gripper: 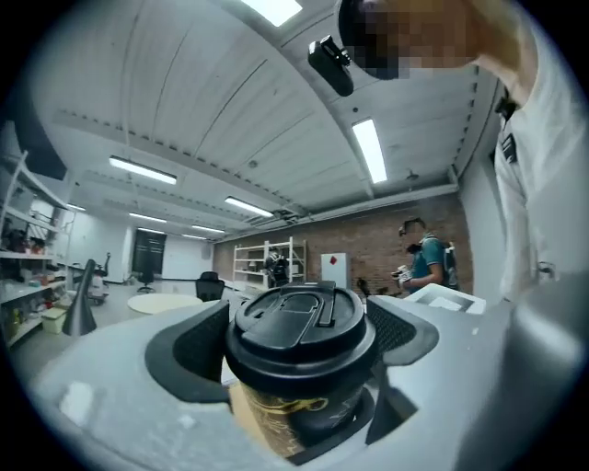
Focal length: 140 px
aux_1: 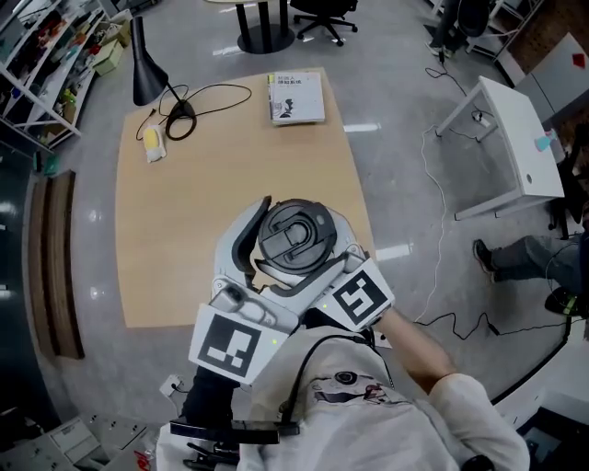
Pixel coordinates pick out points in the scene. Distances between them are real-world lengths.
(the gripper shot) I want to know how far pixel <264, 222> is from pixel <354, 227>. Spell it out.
Eight feet.
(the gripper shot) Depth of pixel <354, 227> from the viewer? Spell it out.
Ten feet.
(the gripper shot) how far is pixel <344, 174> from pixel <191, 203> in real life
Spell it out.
Twelve feet.
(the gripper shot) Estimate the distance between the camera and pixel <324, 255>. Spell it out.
Ten feet.
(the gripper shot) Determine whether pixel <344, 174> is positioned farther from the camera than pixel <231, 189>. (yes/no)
No.
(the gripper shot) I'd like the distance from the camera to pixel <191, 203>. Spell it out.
Ten feet.
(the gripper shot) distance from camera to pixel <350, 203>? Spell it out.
Twelve feet.
